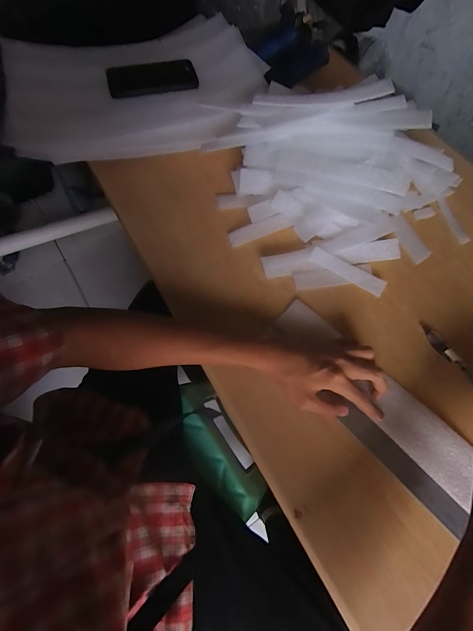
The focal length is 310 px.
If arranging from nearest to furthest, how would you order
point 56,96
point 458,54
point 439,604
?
1. point 439,604
2. point 56,96
3. point 458,54

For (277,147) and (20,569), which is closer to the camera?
(20,569)

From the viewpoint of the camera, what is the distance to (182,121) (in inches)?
19.76

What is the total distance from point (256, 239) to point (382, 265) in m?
0.192

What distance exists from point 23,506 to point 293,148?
19.32 inches

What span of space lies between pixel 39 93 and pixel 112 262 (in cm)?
96.4

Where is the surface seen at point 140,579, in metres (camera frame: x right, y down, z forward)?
(-0.102, 0.284, 0.382)

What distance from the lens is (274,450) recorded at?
39.0 centimetres

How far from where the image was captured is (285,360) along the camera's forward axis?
0.366 metres

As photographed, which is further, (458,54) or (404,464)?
(458,54)

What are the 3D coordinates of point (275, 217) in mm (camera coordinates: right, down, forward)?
(61, -152, 454)

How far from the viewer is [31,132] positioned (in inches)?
17.95

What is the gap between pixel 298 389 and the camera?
366 mm

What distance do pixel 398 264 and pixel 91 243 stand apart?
125.3 centimetres

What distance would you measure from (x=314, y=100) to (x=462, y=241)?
0.312 m

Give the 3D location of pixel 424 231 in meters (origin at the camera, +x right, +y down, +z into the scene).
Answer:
(0.300, -0.136, 0.457)

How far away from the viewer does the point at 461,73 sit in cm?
86.7

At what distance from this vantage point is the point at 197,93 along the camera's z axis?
531 mm

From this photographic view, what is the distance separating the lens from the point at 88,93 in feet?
1.636

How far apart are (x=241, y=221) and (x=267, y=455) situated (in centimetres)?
32.6

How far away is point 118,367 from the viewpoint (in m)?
0.374

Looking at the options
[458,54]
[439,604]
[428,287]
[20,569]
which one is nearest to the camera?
[20,569]

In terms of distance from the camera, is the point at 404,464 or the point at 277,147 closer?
the point at 404,464
